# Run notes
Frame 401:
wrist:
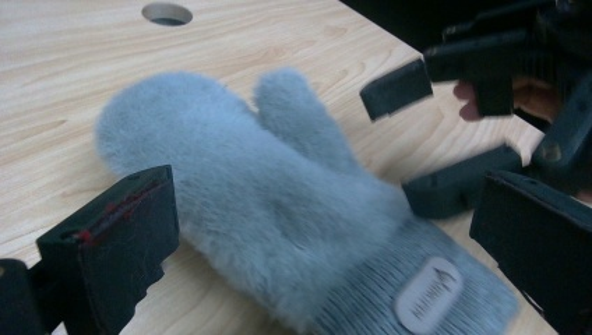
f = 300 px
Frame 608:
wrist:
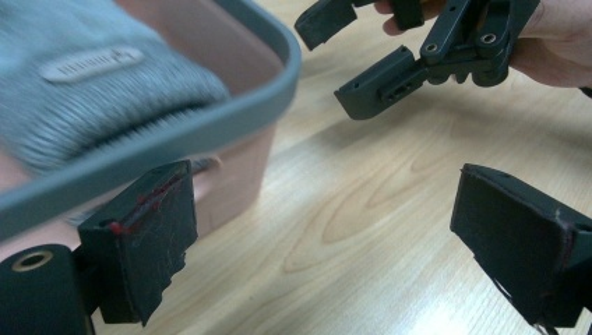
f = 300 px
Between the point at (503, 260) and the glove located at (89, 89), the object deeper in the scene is the glove located at (89, 89).
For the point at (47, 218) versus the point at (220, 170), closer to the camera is the point at (47, 218).
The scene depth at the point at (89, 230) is 6 centimetres.
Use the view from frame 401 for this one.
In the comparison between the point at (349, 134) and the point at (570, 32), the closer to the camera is the point at (570, 32).
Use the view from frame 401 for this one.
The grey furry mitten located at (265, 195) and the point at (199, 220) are 3 centimetres apart.
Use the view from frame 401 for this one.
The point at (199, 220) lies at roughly 14 centimetres from the camera.
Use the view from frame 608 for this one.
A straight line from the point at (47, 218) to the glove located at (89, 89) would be 5 centimetres long.
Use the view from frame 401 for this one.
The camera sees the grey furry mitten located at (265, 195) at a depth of 14 centimetres.
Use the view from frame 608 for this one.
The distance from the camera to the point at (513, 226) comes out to 7 centimetres.
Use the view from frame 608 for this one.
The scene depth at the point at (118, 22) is 16 centimetres.
